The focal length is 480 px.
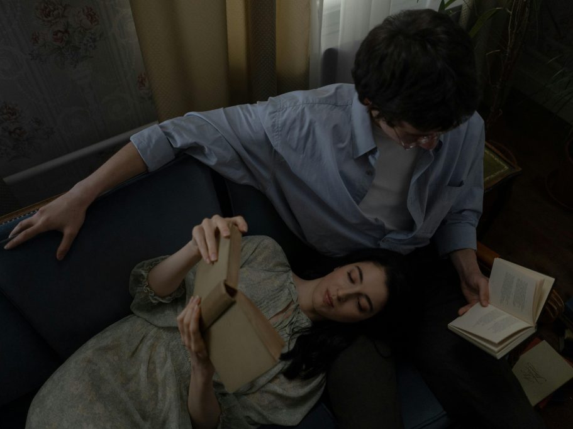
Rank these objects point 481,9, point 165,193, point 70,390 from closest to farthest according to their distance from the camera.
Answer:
point 70,390 < point 165,193 < point 481,9

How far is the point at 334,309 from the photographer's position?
1.24 meters

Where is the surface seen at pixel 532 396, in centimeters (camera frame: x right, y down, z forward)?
(82, 61, 161)

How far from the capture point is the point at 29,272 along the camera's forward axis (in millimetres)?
1105

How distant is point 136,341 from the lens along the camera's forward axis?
1.21 meters

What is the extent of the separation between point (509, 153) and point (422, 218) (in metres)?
0.88

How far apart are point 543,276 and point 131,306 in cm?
106

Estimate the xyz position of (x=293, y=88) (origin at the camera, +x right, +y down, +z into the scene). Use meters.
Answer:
(0.03, -0.47, 1.79)

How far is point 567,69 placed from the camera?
2.39m

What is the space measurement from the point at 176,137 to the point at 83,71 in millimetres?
585

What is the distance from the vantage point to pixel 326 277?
4.24ft

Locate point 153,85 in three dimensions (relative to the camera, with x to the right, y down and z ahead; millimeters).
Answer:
(-419, -405, 1494)

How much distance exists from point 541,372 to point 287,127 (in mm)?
1248

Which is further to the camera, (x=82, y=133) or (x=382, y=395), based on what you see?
(x=82, y=133)

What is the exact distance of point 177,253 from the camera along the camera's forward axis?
3.73 feet

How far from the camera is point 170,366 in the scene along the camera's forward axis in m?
1.17

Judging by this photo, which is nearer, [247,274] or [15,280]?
[15,280]

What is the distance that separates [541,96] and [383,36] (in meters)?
1.95

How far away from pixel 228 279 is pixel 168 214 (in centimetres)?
54

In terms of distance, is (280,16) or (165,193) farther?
(280,16)

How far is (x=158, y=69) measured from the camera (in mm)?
1463

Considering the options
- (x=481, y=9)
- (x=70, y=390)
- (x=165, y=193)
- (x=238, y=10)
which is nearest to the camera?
(x=70, y=390)

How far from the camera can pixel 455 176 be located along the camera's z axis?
140 centimetres
